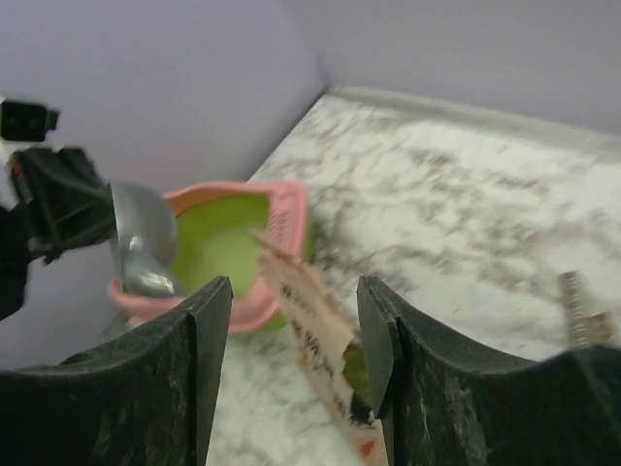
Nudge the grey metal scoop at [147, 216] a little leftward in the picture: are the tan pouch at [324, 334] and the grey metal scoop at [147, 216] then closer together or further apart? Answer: further apart
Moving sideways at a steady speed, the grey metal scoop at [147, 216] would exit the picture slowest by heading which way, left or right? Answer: right
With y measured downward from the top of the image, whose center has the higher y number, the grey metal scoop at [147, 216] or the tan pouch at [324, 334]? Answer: the tan pouch
